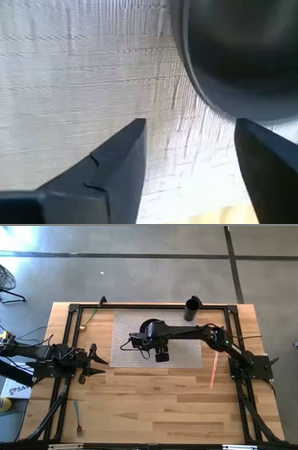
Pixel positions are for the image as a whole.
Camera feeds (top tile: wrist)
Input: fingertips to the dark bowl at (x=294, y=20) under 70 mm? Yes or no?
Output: no
